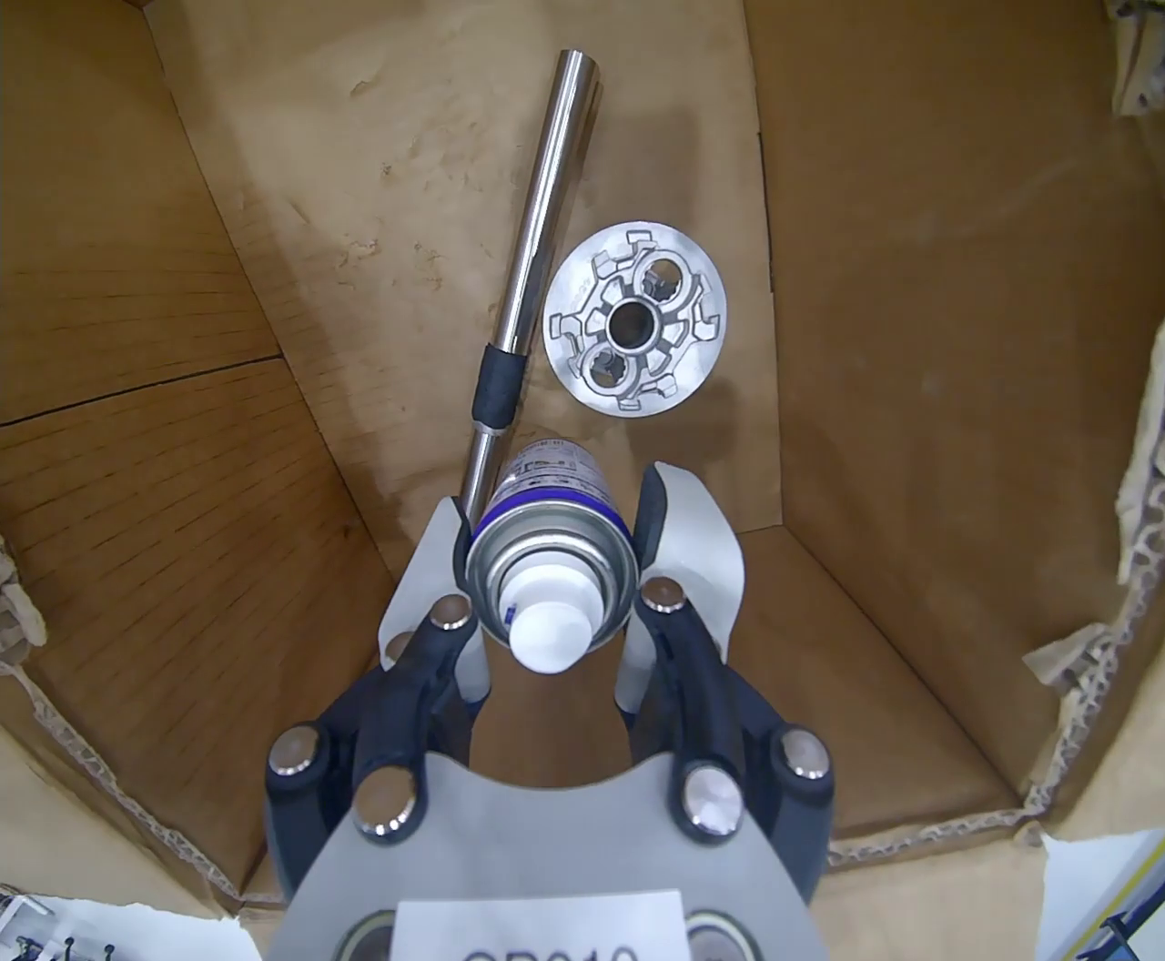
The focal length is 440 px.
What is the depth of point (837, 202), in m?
0.116
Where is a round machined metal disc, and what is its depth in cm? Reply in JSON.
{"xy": [637, 311], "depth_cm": 13.8}
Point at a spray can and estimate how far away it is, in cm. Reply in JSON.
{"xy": [552, 569], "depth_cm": 9.0}
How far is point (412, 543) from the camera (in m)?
0.239
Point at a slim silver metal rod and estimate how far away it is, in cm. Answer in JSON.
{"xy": [576, 78], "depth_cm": 14.8}
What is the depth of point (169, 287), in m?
0.149
